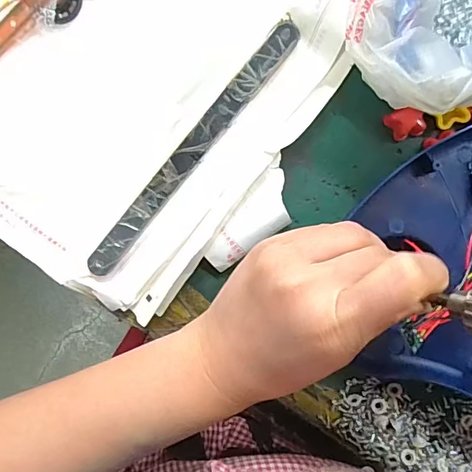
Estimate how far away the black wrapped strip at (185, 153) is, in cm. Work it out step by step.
Opposite edges: (294, 25), (91, 274)
Physical span ≈ 20.9 cm
Span in the image = √((294 − 91)² + (274 − 25)²) = 321 px
Focal length ≈ 440 px
Depth = focal length × physical span / span in the image = 440 × 20.9 / 321 = 28.6 cm
